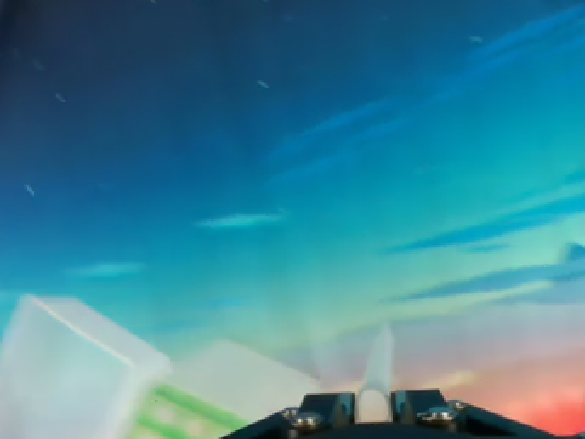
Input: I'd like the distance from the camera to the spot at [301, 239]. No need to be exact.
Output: Approximately 53 centimeters.
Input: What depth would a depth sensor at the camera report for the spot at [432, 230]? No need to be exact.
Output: Approximately 52 centimeters.
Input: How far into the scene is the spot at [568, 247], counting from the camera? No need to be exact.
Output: Depth: 50 centimeters.
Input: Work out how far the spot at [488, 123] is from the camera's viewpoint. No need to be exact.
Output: About 51 centimeters from the camera.
